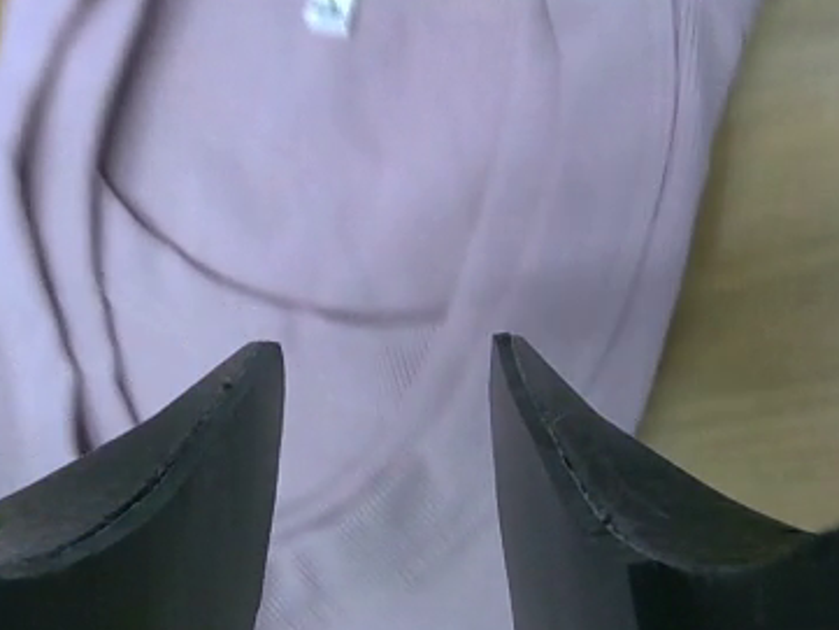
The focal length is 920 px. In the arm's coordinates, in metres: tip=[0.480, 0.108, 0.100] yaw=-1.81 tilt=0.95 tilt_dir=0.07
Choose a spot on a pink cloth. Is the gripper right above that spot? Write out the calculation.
Pink cloth: pixel (203, 175)
Going straight down, the gripper lands at: (515, 326)
Offset right in the picture: about -0.084 m
Offset up in the picture: about 0.038 m
Picture right, in the arm's axes = (cos(yaw), sin(yaw)) = (cos(-1.81), sin(-1.81)) = (-0.237, -0.972)
Picture up, in the arm's axes = (-sin(yaw), cos(yaw)) = (0.972, -0.237)
Move = offset right * picture right + offset up * picture up = -0.084 * (-0.237, -0.972) + 0.038 * (0.972, -0.237) = (0.057, 0.073) m
Target = tip + move = (0.480, 0.108) + (0.057, 0.073) = (0.537, 0.181) m
Distance to move = sqrt(0.057^2 + 0.073^2) = 0.093 m
Lined up (within 0.02 m)? 0.093 >= 0.02, so no
